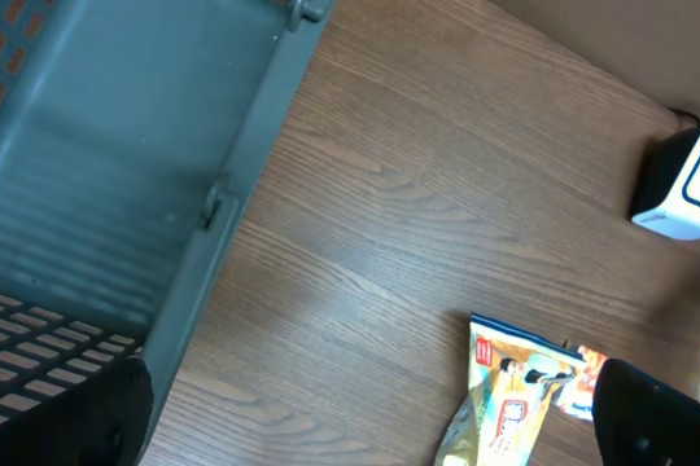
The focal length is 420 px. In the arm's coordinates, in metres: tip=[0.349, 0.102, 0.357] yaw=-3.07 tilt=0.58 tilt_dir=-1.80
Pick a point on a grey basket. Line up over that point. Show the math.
Grey basket: pixel (104, 194)
Spot straight below the gripper: (297, 296)
Error right in the picture ≈ -0.198 m
Error up in the picture ≈ 0.101 m
Picture right, in the arm's axes = (cos(yaw), sin(yaw)) = (cos(-3.07), sin(-3.07)) = (-0.997, -0.072)
Picture up, in the arm's axes = (-sin(yaw), cos(yaw)) = (0.072, -0.997)
Move = error right × picture right + error up × picture up = -0.198 × (-0.997, -0.072) + 0.101 × (0.072, -0.997) = (0.205, -0.086) m
Target = tip + move = (0.349, 0.102) + (0.205, -0.086) = (0.554, 0.016) m
Distance to move = √(0.205² + (-0.086)²) = 0.222 m
Lined up before moving (within 0.02 m)? 0.222 ≥ 0.02, so no
